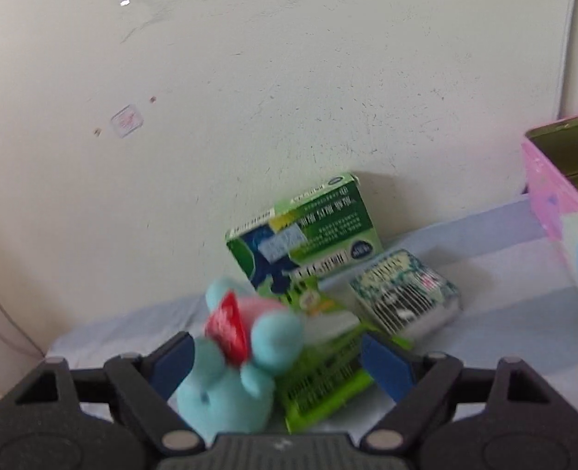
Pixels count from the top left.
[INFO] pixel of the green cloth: Not in view.
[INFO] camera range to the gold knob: Gold knob not found.
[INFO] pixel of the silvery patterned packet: (405, 292)
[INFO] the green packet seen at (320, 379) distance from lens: 17 cm.
